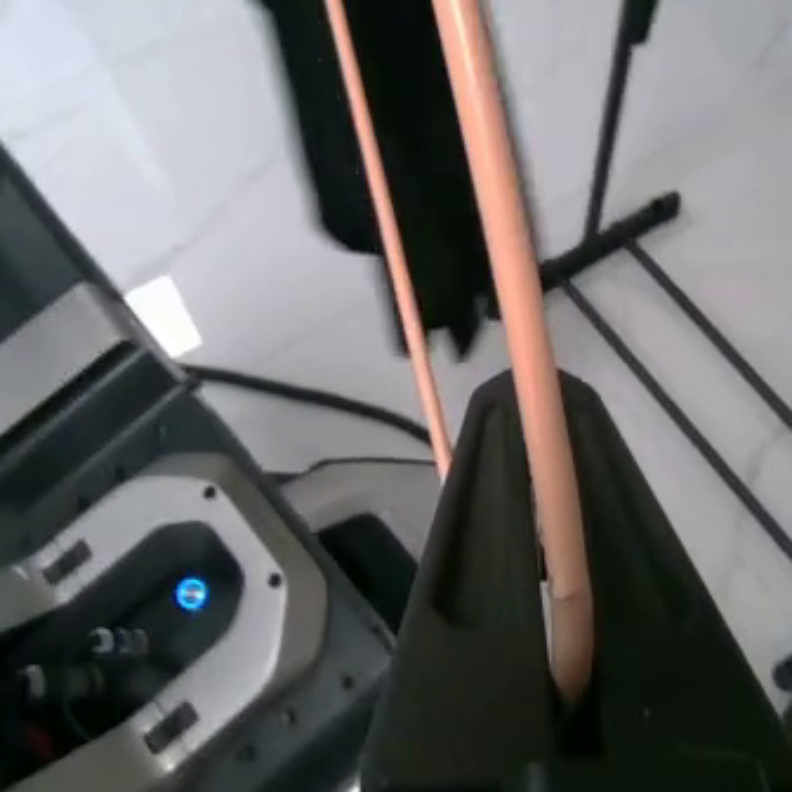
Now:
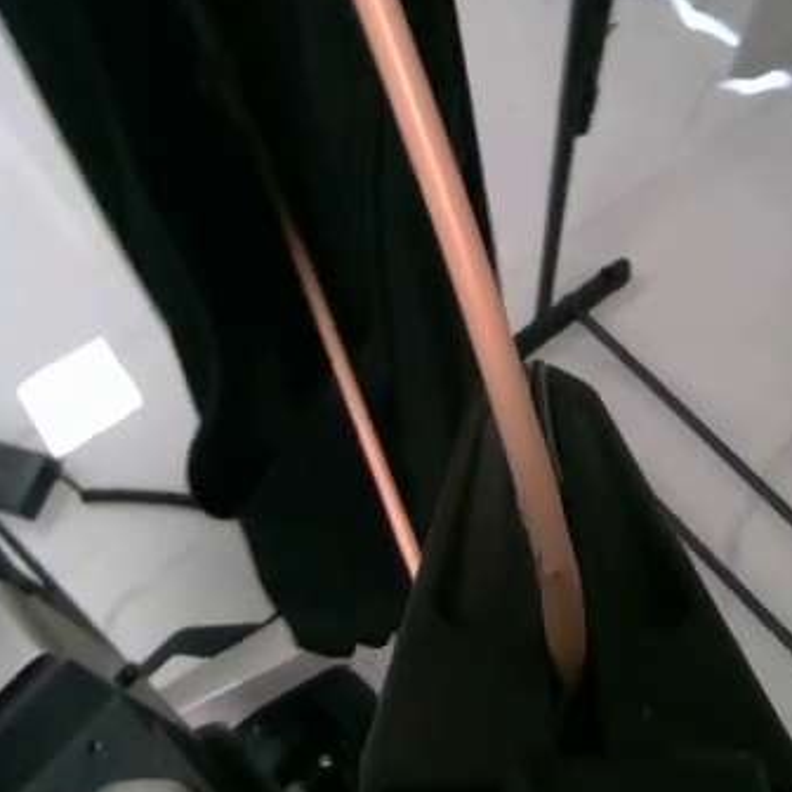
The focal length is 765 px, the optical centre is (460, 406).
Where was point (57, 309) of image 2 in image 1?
[136, 199]
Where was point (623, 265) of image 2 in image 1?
[674, 198]
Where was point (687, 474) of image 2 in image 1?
[717, 399]
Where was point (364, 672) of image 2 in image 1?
[394, 526]
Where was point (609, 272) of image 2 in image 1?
[659, 203]
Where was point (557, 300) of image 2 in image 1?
[604, 226]
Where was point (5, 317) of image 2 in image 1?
[89, 202]
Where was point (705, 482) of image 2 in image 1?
[735, 407]
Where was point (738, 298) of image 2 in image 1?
[786, 239]
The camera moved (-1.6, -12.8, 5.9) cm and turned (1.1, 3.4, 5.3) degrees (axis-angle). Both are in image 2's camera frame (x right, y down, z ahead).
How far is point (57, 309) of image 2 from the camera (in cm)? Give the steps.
Match in image 1: (136, 199)
Lens distortion: small
With the camera's turn undone = (136, 199) rotated by (-1.1, -3.4, -5.3) degrees = (65, 243)
Disparity in y = 243 − 309 = -66 px
Pixels from centre = 243 − 406 = -163 px
Depth = (focal length × move down − pixels from centre × move ahead) ÷ disparity = (765 × (-12.8) − (-163) × 5.9) ÷ (-66) = (-9792 − (-961.7)) ÷ (-66) = -8830.3 ÷ (-66) = 133.8 cm
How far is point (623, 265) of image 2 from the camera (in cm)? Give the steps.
Match in image 1: (674, 198)
Lens distortion: small
With the camera's turn undone = (674, 198) rotated by (-1.1, -3.4, -5.3) degrees = (606, 200)
Disparity in y = 200 − 265 = -65 px
Pixels from centre = 200 − 406 = -206 px
Depth = (focal length × move down − pixels from centre × move ahead) ÷ disparity = (765 × (-12.8) − (-206) × 5.9) ÷ (-65) = (-9792 − (-1215.4)) ÷ (-65) = -8576.6 ÷ (-65) = 131.9 cm
